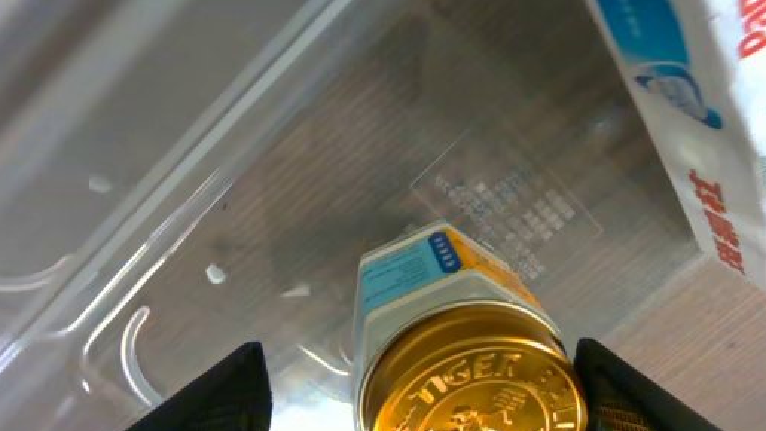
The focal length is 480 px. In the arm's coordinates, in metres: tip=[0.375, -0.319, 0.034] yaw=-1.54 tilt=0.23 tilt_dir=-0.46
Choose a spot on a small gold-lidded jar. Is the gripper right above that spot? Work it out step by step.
Small gold-lidded jar: pixel (467, 388)
Going straight down, the gripper lands at: (419, 366)
Offset right in the picture: about 0.006 m
Offset up in the picture: about 0.005 m (measured parallel to the ground, though from here the point appears below the landing spot)
Picture right, in the arm's axes = (cos(yaw), sin(yaw)) = (cos(-1.54), sin(-1.54)) = (0.031, -1.000)
Picture up, in the arm's axes = (-sin(yaw), cos(yaw)) = (1.000, 0.031)
Move = offset right * picture right + offset up * picture up = 0.006 * (0.031, -1.000) + 0.005 * (1.000, 0.031) = (0.005, -0.006) m
New position = tip + move = (0.375, -0.319) + (0.005, -0.006) = (0.380, -0.325) m
Length of the move = sqrt(0.005^2 + (-0.006)^2) = 0.008 m
Lined up (within 0.02 m)? 0.008 < 0.02, so yes
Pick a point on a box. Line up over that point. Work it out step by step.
Box: pixel (750, 92)
Going straight down, the gripper lands at: (419, 366)
Offset right in the picture: about 0.047 m
Offset up in the picture: about 0.054 m
Picture right, in the arm's axes = (cos(yaw), sin(yaw)) = (cos(-1.54), sin(-1.54)) = (0.031, -1.000)
Picture up, in the arm's axes = (-sin(yaw), cos(yaw)) = (1.000, 0.031)
Move = offset right * picture right + offset up * picture up = 0.047 * (0.031, -1.000) + 0.054 * (1.000, 0.031) = (0.055, -0.045) m
New position = tip + move = (0.375, -0.319) + (0.055, -0.045) = (0.430, -0.364) m
Length of the move = sqrt(0.055^2 + (-0.045)^2) = 0.071 m
Lined up before the move (within 0.02 m)? 0.071 >= 0.02, so no
